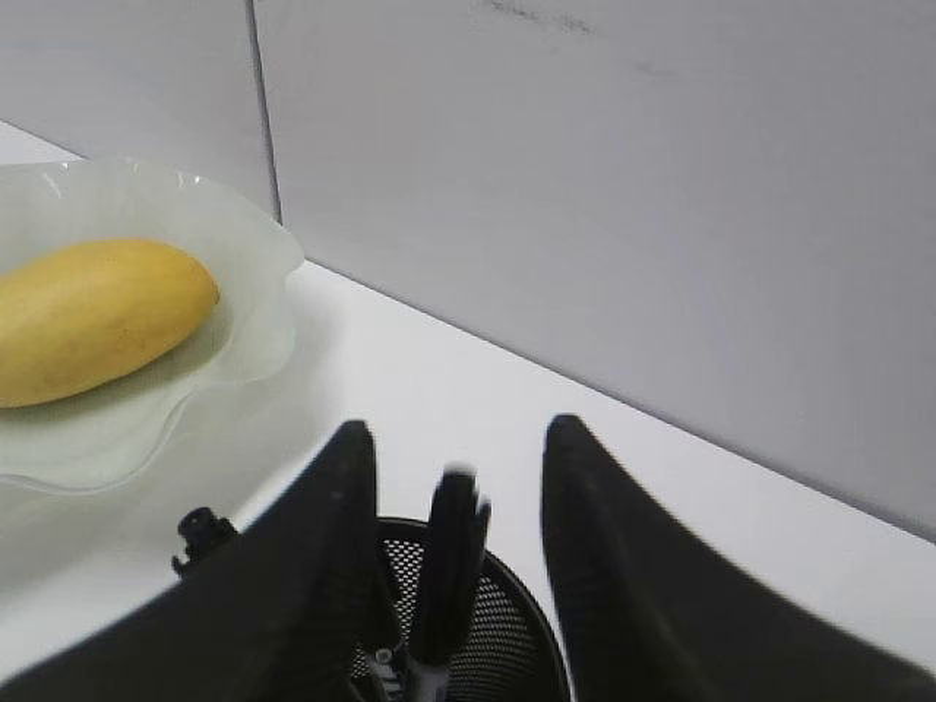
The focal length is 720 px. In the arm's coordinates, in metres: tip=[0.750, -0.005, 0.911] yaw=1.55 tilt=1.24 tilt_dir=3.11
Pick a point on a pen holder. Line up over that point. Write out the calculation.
Pen holder: at (508, 661)
Where the gripper would land: (447, 662)
Offset right in the image ≈ 0.014 m
Offset up in the image ≈ -0.003 m
Image right, in the arm's axes = (cos(yaw), sin(yaw)) = (cos(1.55), sin(1.55)) = (0.021, 1.000)
Image up, in the arm's axes = (-sin(yaw), cos(yaw)) = (-1.000, 0.021)
Move = offset right × image right + offset up × image up = 0.014 × (0.021, 1.000) + (-0.003) × (-1.000, 0.021) = (0.003, 0.014) m
Target = tip + move = (0.750, -0.005) + (0.003, 0.014) = (0.753, 0.009) m
Distance to move = √(0.003² + 0.014²) = 0.014 m
Lined up before moving (within 0.02 m)? 0.014 < 0.02, so yes
